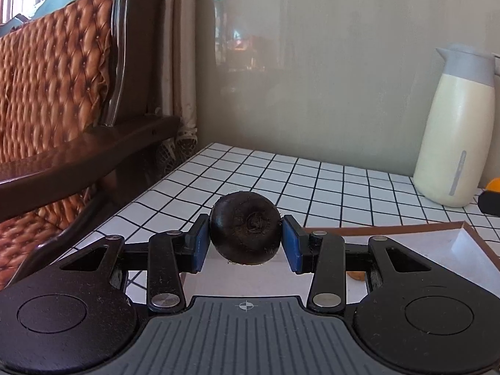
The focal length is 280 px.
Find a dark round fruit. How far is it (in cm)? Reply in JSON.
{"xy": [245, 221], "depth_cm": 13.5}
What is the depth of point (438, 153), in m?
0.373
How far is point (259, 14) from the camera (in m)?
0.524
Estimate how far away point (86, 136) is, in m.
0.424
